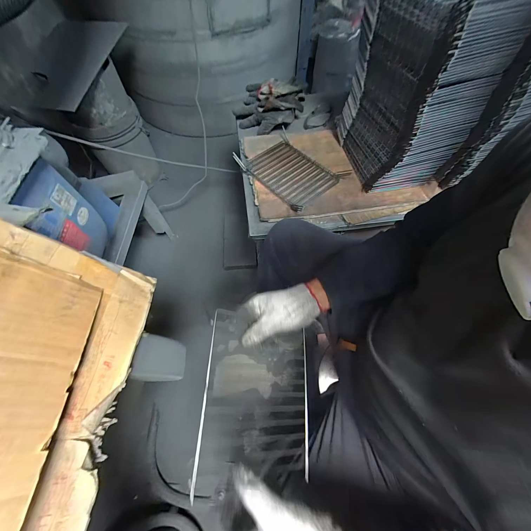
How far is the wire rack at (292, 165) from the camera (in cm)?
75.7
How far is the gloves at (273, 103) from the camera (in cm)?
86.6
